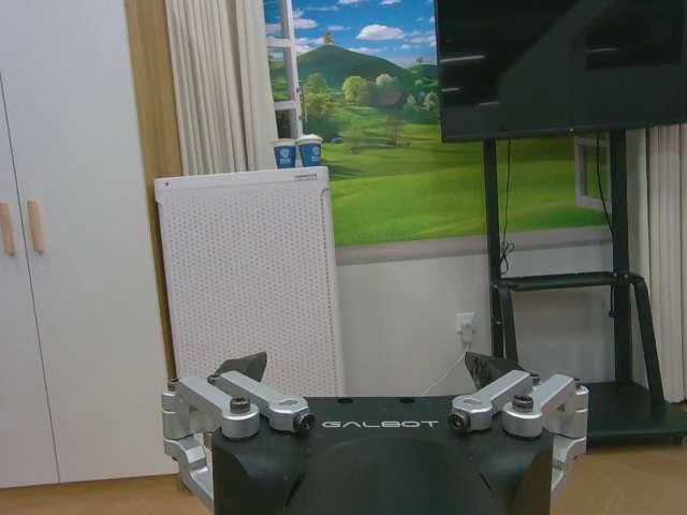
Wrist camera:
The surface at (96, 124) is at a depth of 1285 millimeters.
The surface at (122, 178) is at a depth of 1301 millimeters.
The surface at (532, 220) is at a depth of 1818 millimeters.
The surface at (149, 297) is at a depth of 1337 millimeters.
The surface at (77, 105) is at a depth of 1279 millimeters.
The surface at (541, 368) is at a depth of 1881 millimeters.
